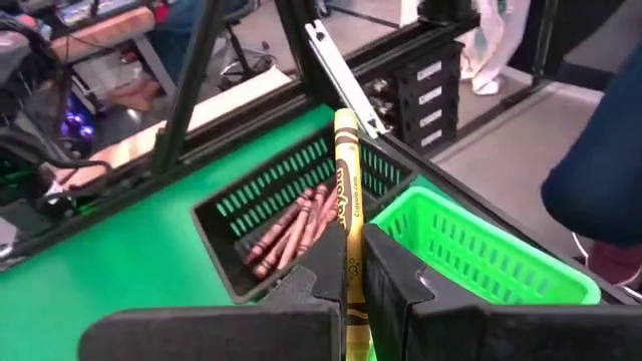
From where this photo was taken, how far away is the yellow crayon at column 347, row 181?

11.7 cm

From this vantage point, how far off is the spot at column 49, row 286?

32.1 cm

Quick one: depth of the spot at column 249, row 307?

3.6 cm

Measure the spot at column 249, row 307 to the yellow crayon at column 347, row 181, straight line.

8.4 cm

